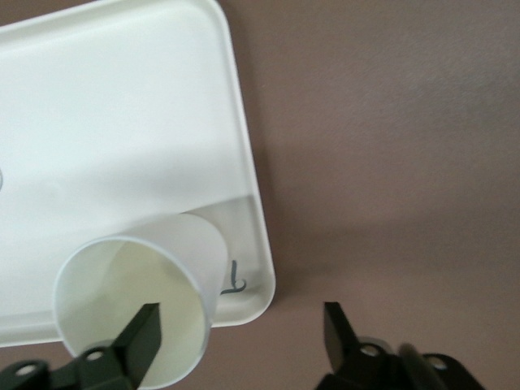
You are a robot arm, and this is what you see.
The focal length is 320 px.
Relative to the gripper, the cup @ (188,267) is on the left.
